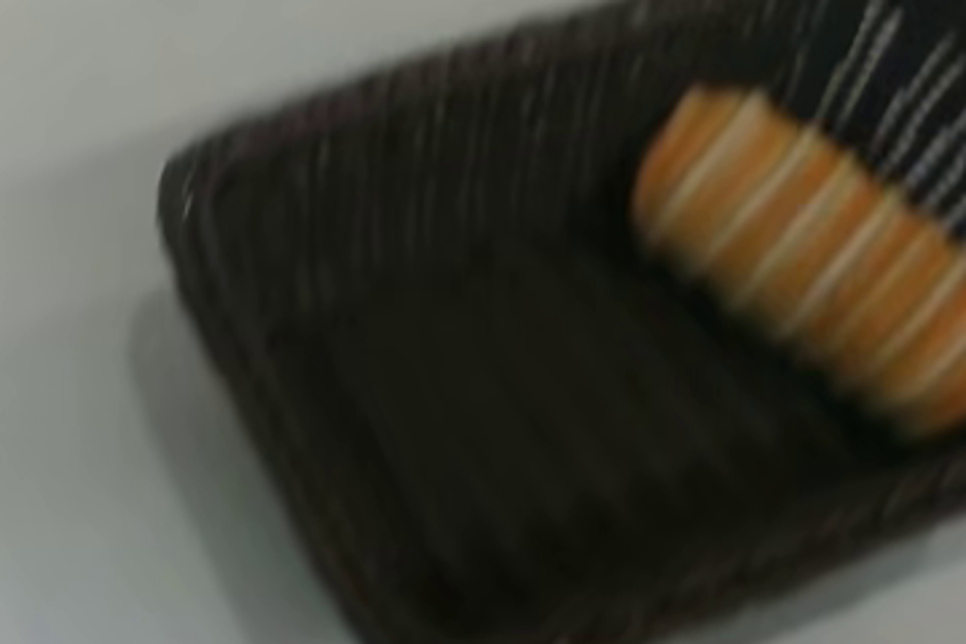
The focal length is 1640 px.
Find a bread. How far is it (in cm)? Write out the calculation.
Position in the image: (814, 250)
Endpoints: (775, 336), (891, 188)
Span in the image = √((891 - 775)² + (336 - 188)²) = 188 px
Physical span ≈ 6.2 cm
Depth = focal length × physical span / span in the image = 1640 × 6.2 / 188 = 54.1 cm
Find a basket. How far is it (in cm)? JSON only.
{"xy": [540, 465], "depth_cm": 56.4}
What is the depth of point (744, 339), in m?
0.594
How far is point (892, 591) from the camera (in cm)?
57.9
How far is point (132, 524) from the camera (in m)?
0.557
